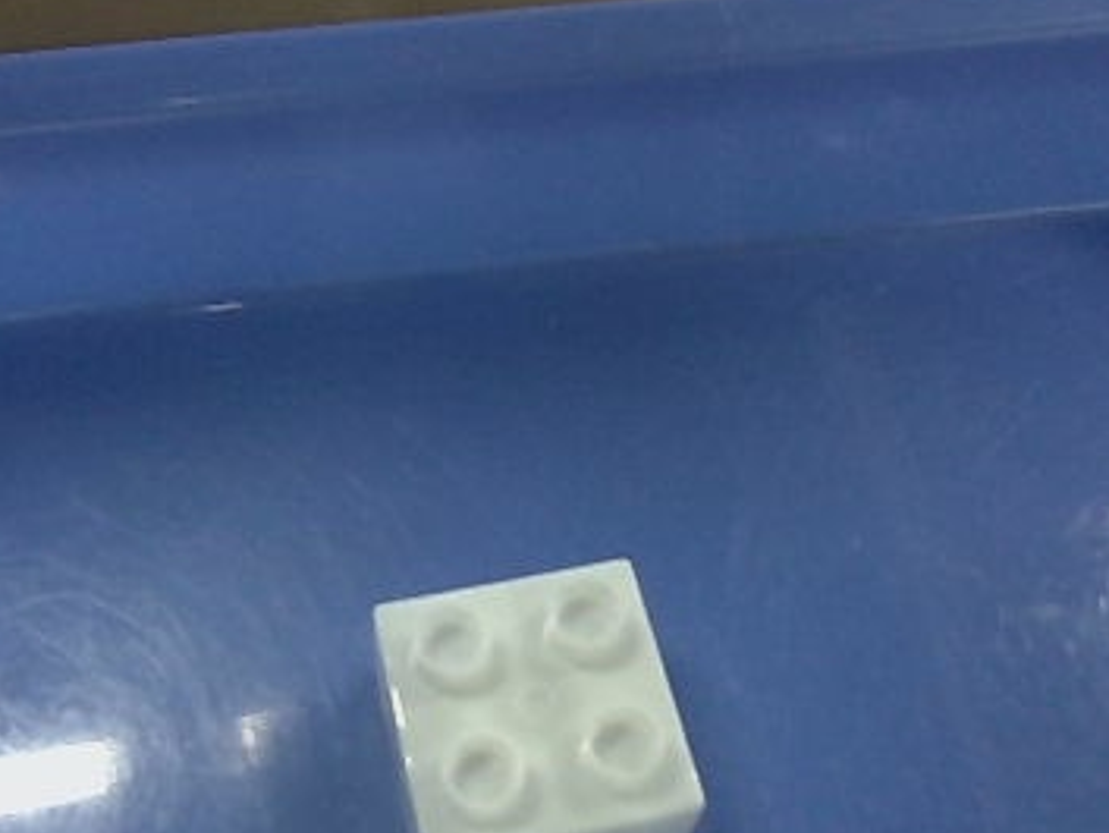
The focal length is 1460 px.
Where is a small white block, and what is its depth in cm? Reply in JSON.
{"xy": [538, 724], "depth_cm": 16.6}
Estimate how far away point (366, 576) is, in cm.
19.7
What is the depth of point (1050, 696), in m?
0.189
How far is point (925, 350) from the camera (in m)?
0.216
